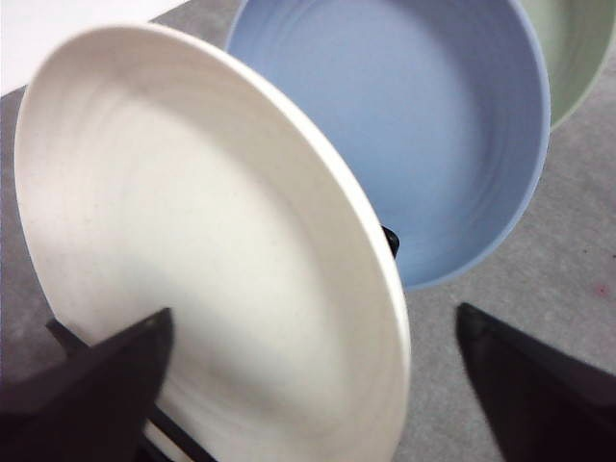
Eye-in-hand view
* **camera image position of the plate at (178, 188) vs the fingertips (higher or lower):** higher
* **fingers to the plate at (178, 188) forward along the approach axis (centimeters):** 5.8
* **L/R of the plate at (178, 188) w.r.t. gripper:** left
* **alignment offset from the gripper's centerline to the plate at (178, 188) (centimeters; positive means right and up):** [-5.5, 2.6]
